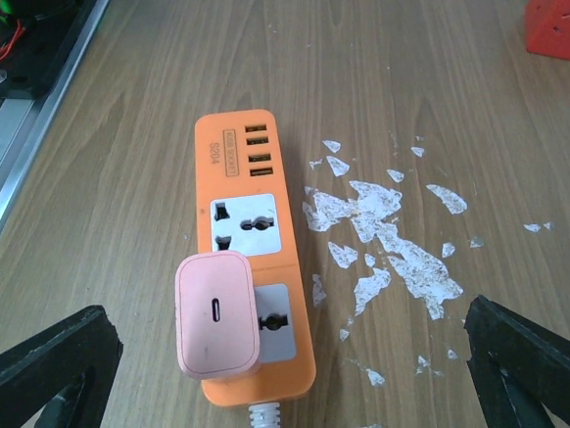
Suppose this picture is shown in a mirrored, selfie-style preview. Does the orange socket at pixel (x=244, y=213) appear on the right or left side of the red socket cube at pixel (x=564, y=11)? Right
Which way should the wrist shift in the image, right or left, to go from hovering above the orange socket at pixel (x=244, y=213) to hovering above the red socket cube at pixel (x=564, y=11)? Right
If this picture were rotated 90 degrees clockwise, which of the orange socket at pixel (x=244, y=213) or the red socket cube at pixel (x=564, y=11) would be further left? The orange socket
